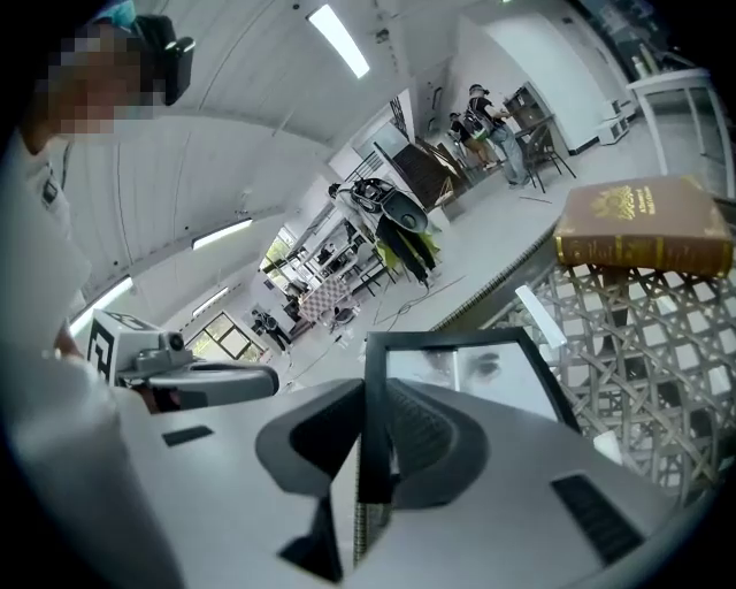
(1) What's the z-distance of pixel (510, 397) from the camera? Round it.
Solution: 4in
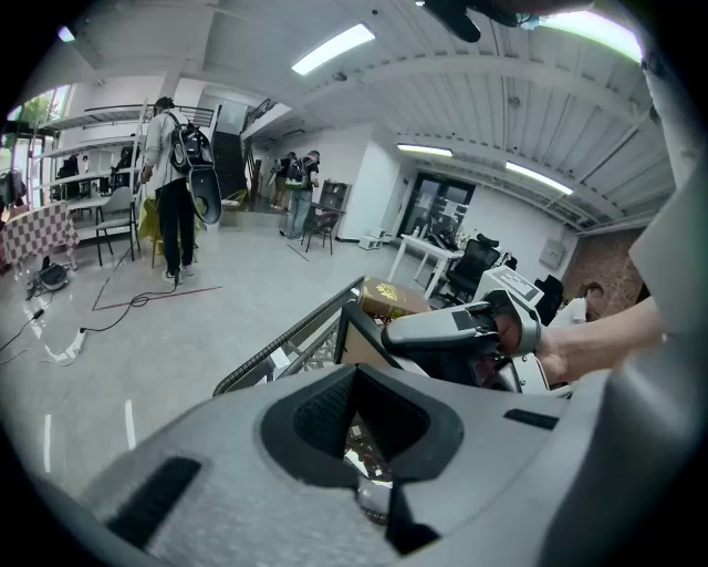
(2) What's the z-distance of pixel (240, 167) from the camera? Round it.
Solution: 176in
